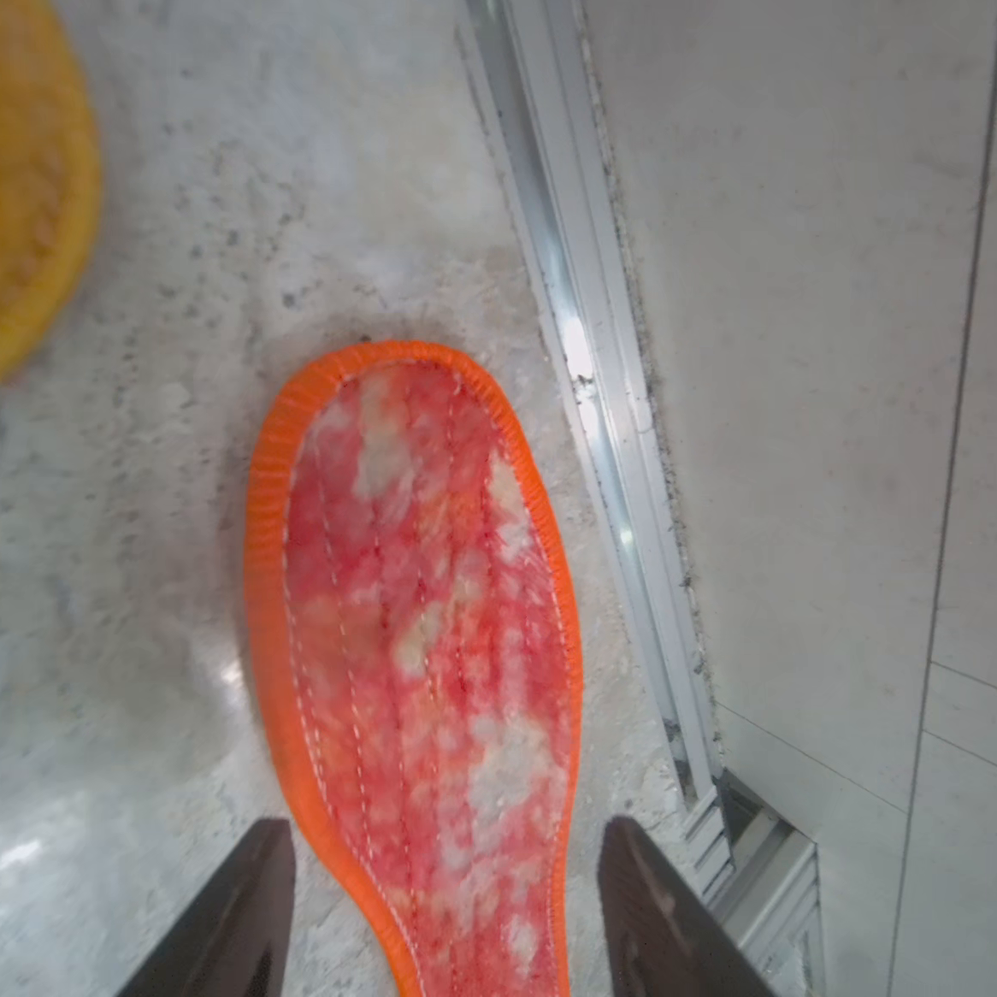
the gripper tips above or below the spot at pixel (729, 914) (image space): above
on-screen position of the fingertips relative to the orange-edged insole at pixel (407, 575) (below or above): below
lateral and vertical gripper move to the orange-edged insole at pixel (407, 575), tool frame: 0.8 centimetres left; 2.5 centimetres up
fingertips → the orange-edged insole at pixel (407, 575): 4.6 centimetres
